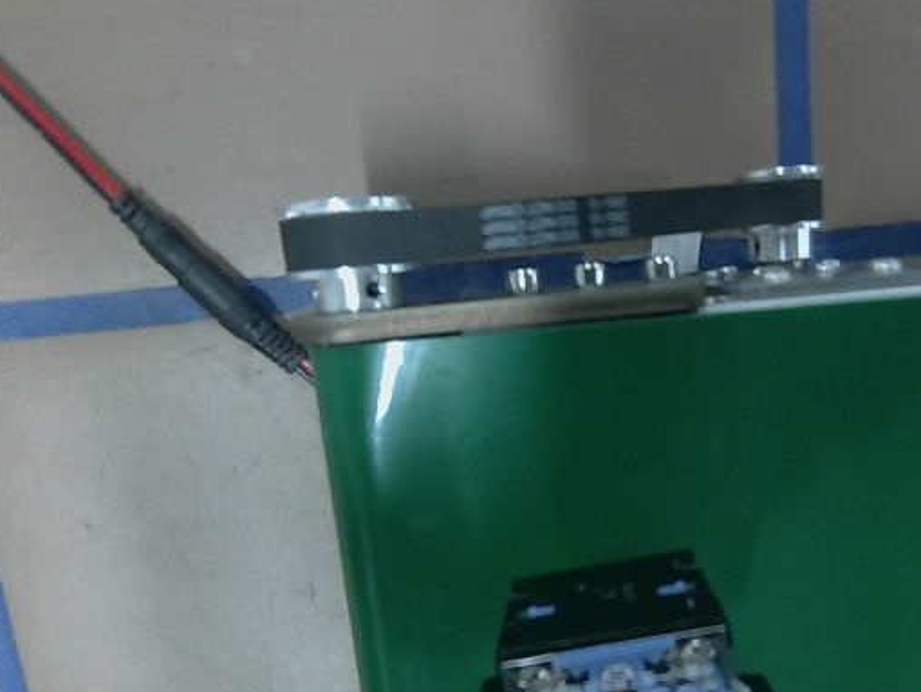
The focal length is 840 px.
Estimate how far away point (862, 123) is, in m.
0.24
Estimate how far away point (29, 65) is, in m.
0.21
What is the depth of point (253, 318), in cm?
22.3
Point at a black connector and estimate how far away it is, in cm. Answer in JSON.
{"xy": [199, 273], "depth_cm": 21.9}
